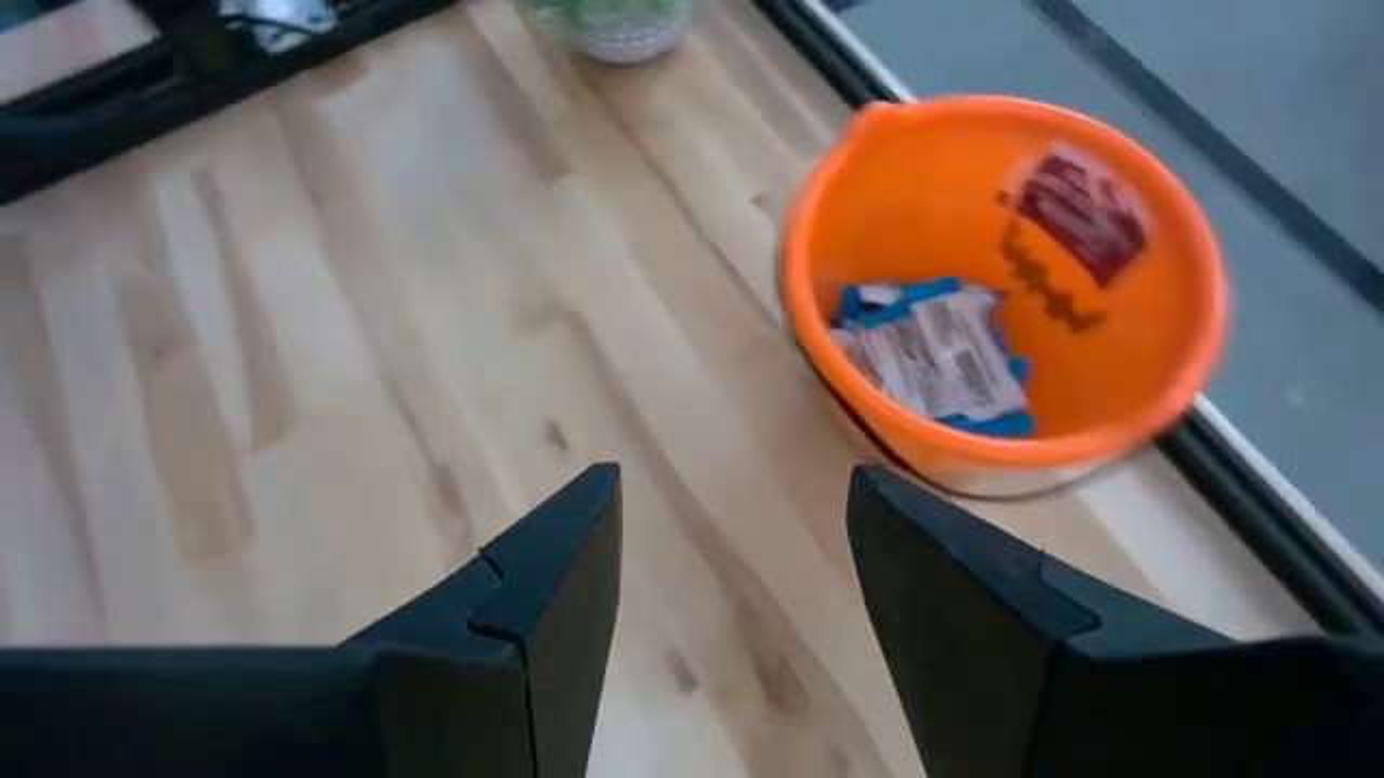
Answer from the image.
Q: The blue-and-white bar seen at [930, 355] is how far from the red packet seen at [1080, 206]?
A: 95 millimetres
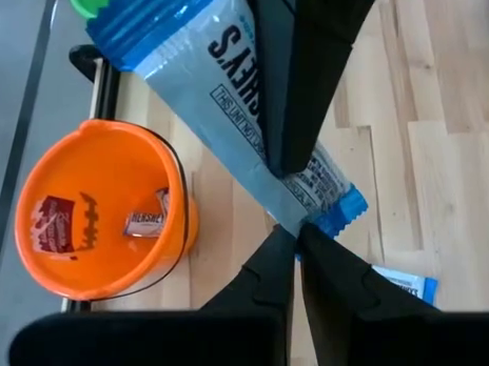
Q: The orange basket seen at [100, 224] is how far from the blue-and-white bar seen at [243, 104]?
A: 385 millimetres
